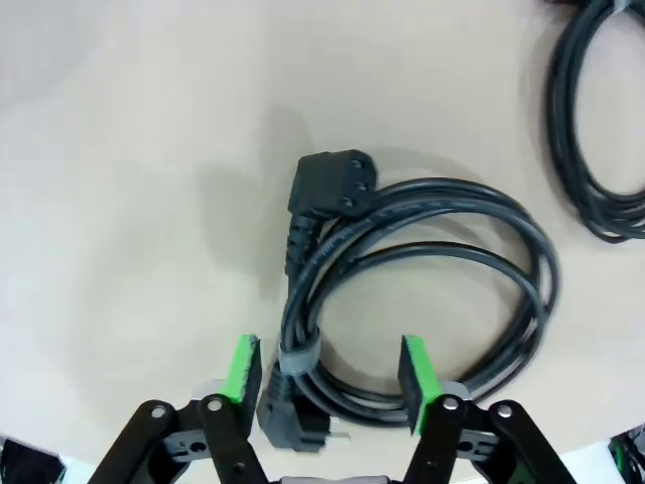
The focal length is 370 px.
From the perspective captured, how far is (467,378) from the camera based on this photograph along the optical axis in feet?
0.666

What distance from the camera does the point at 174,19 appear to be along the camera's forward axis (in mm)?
125

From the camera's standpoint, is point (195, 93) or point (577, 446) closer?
point (195, 93)

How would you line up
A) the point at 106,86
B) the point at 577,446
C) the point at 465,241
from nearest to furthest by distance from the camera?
1. the point at 106,86
2. the point at 465,241
3. the point at 577,446

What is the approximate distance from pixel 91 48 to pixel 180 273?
0.124m

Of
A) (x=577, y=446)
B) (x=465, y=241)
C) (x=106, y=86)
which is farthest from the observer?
(x=577, y=446)

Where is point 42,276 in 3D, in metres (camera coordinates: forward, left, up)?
(0.177, 0.175, -0.017)

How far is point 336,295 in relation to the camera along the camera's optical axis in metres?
0.184

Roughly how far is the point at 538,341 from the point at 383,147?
0.145 m

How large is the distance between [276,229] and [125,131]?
8.7 centimetres

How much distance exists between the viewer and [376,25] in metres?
0.131

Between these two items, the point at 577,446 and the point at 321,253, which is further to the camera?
the point at 577,446

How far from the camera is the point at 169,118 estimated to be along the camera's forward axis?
145 millimetres

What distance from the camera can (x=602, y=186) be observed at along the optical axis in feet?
0.529

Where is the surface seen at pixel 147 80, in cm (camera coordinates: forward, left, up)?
(13.6, 7.9, 7.6)

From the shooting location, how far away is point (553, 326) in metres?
0.200

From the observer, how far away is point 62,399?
0.223m

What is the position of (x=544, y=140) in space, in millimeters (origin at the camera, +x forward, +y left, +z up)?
(152, -110, 55)

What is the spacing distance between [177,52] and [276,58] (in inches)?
1.74

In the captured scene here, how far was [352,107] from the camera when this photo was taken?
0.146 meters

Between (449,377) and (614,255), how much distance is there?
137 mm

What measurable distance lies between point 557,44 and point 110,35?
210 millimetres

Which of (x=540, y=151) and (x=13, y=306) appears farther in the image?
(x=13, y=306)
